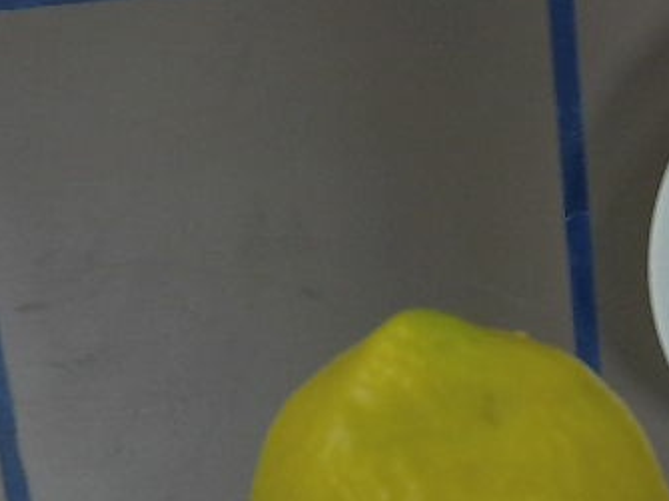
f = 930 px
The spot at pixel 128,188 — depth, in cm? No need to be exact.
The camera is 37 centimeters from the spot at pixel 128,188.
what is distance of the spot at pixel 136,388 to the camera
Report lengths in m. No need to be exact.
That's 0.38 meters.
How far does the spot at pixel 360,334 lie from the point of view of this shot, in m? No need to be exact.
The spot at pixel 360,334 sits about 0.37 meters away.
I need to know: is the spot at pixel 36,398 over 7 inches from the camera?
Yep.
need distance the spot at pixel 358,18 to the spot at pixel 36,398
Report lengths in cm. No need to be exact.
It comes to 20 centimeters.
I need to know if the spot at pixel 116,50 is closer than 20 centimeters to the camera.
Nope.
